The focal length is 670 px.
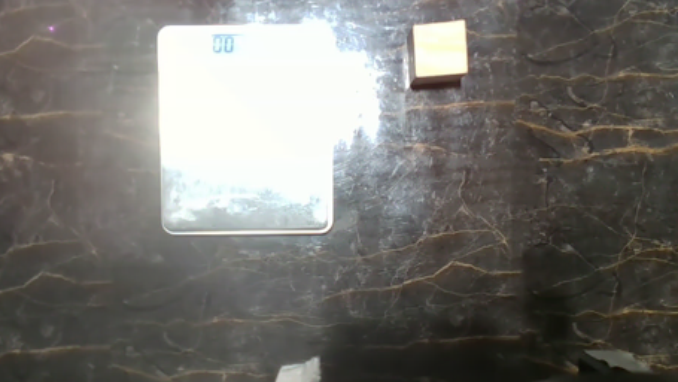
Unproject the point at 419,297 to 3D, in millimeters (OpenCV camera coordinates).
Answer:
(50, 67, 421)

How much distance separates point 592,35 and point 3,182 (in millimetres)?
377

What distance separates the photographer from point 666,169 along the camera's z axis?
42.4 cm

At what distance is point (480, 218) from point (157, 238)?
0.203 m

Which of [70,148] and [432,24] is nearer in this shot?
[432,24]

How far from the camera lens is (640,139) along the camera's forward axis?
0.424m

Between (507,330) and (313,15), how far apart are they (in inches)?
9.05

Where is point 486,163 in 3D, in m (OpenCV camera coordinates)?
(0.092, -0.017, 0.423)

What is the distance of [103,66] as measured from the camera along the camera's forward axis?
1.383ft

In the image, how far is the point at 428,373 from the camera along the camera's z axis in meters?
0.420

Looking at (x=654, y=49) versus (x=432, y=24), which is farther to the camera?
(x=654, y=49)

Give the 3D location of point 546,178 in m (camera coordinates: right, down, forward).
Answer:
(0.129, -0.008, 0.423)

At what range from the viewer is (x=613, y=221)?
0.423 meters

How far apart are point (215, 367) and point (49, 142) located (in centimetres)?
17.4

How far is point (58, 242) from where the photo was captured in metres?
0.421

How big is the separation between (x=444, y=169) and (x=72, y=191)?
233 mm

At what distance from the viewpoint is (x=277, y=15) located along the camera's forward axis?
423 millimetres

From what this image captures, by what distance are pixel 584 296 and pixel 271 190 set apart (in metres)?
0.205

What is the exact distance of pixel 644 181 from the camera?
0.423m

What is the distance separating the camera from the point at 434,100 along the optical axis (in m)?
0.423
